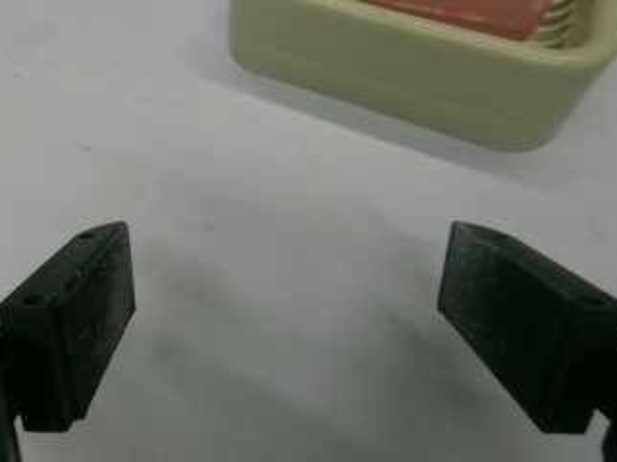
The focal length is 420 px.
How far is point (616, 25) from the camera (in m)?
0.116
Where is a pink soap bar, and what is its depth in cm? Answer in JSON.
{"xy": [481, 20], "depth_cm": 12.2}
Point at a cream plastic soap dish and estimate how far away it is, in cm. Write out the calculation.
Pixel: (479, 85)
Edge pixels: (261, 75), (598, 75)
Span in the image = 598 - 261 = 337 px
Real span ~ 10.1 cm
Distance from the camera = focal length * real span / span in the image = 420 * 10.1 / 337 = 12.6 cm
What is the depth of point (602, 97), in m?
0.147
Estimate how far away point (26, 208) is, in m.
0.131
